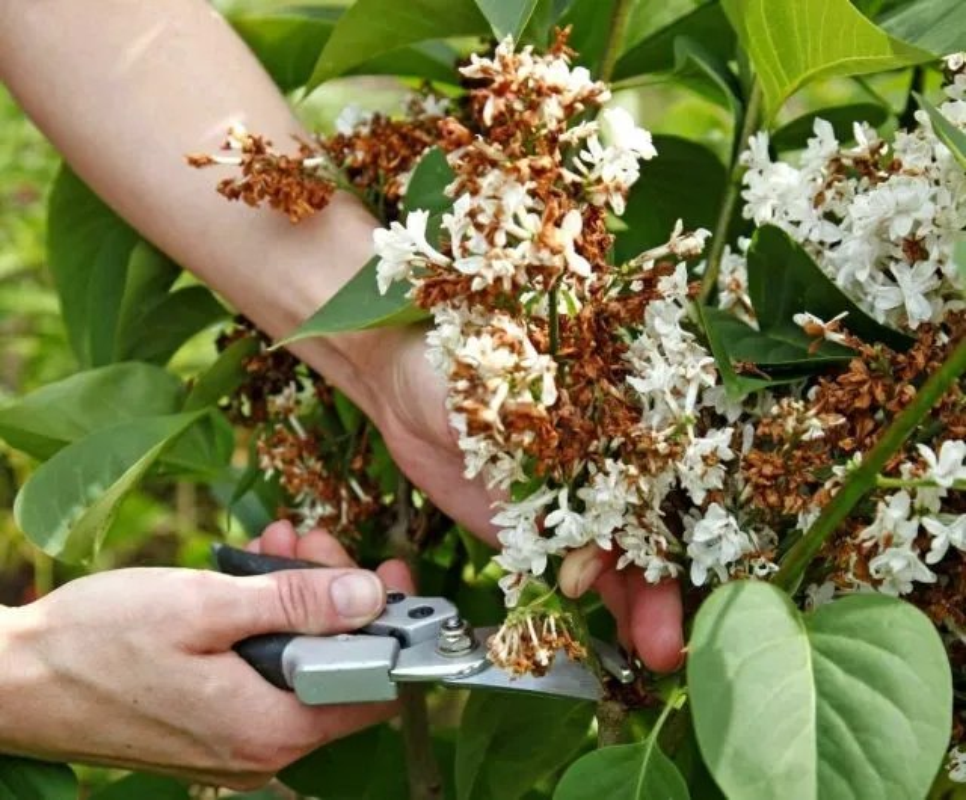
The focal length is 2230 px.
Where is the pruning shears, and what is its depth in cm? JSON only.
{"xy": [397, 651], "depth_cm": 76.9}
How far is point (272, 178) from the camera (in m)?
0.79
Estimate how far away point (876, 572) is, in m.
0.66
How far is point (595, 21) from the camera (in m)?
0.86
